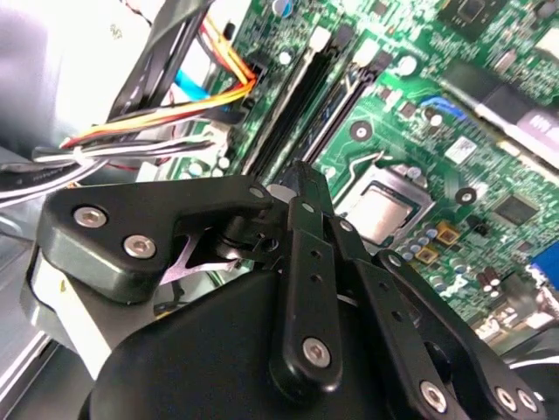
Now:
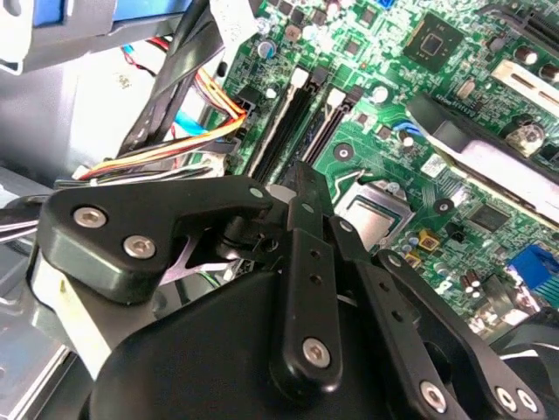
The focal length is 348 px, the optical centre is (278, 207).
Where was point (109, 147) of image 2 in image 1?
[100, 118]
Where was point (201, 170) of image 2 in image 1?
[201, 143]
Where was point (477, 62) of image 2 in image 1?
[521, 31]
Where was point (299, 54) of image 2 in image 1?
[318, 15]
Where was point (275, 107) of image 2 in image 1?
[289, 75]
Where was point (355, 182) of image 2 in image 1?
[371, 165]
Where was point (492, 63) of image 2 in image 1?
[538, 32]
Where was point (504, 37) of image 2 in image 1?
[554, 1]
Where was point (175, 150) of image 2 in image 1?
[174, 115]
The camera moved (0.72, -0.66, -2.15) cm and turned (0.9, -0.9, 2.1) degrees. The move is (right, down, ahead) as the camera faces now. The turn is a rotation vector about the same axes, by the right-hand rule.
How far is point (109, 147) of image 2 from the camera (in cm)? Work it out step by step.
Same point in image 1: (100, 118)
Lens distortion: small
Without the rotation = (100, 118) rotated by (-0.9, 0.9, -2.1) degrees = (104, 131)
Disparity in y = 131 - 147 = -16 px
Pixels from centre = 131 - 207 = -76 px
Depth = (focal length · move down - pixels from centre · move ahead) / disparity = (348 · (-0.66) - (-76) · (-2.15)) / (-16) = (-229.68 - 163.4) / (-16) = -393.08 / (-16) = 24.6 cm
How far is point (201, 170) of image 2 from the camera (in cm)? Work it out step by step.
Same point in image 1: (201, 143)
Lens distortion: small
Without the rotation = (201, 143) rotated by (-0.9, 0.9, -2.1) degrees = (205, 152)
Disparity in y = 152 - 170 = -18 px
Pixels from centre = 152 - 207 = -55 px
Depth = (focal length · move down - pixels from centre · move ahead) / disparity = (348 · (-0.66) - (-55) · (-2.15)) / (-18) = (-229.68 - 118.25) / (-18) = -347.93 / (-18) = 19.3 cm
